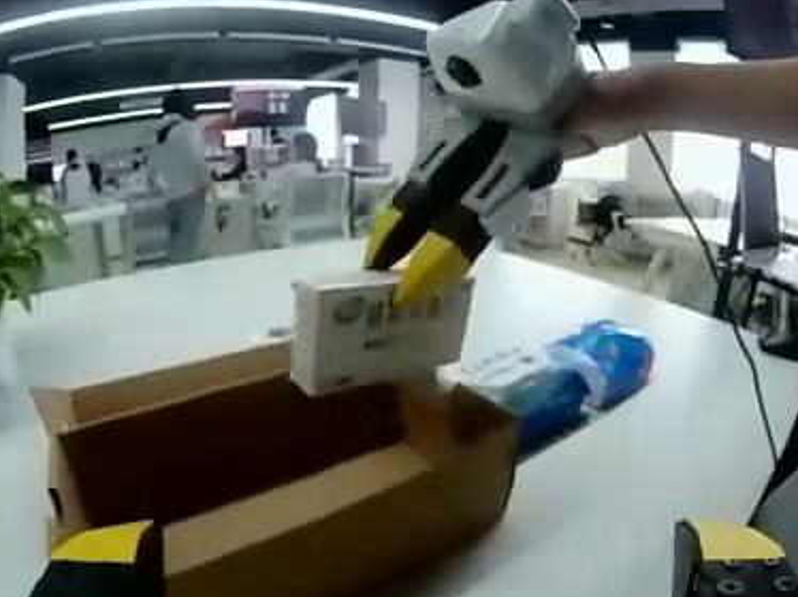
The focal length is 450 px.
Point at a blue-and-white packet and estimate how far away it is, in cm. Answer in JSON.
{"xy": [575, 374], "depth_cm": 43.0}
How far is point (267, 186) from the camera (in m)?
2.904
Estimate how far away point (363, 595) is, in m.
0.248
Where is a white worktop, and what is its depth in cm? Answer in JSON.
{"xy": [607, 544], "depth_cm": 28.5}
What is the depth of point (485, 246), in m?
0.248
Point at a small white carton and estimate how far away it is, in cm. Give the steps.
Pixel: (378, 327)
Edges: (381, 273), (381, 382)
Size in pixels = 382 - 273 = 109 px
True size ~ 6.6 cm
Distance = focal length * true size / size in pixels = 450 * 6.6 / 109 = 27.2 cm
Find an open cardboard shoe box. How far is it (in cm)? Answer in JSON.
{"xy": [276, 491], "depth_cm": 33.5}
